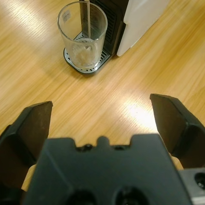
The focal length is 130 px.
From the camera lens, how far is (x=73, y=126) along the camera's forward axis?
25.9cm

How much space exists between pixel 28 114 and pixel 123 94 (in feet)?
0.74

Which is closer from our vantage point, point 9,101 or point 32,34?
point 9,101

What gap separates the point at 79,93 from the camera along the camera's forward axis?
27.8 centimetres

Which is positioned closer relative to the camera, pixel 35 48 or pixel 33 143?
pixel 33 143

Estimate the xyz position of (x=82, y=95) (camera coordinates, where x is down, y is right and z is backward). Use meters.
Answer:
(-0.014, -0.044, -0.277)

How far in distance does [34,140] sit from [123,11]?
7.71 inches

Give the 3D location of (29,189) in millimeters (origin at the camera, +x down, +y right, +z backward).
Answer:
(30, -25, -40)

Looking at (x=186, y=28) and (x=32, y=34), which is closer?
(x=32, y=34)

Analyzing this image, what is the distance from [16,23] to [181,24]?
419mm

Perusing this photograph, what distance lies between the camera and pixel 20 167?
78 millimetres

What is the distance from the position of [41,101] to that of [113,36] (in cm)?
18.9

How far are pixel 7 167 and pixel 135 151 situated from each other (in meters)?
0.07

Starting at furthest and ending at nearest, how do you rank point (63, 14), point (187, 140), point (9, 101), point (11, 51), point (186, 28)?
point (186, 28), point (11, 51), point (9, 101), point (63, 14), point (187, 140)

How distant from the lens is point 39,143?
0.09 meters

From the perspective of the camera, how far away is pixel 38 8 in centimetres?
31.9

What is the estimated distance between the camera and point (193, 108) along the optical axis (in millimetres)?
299

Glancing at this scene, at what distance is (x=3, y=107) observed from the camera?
25.3 cm

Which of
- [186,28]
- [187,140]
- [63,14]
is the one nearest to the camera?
[187,140]

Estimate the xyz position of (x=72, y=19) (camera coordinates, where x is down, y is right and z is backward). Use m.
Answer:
(-0.139, -0.051, -0.221)

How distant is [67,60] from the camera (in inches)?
10.46

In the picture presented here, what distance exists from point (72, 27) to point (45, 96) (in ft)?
0.47

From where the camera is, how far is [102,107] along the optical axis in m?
0.28
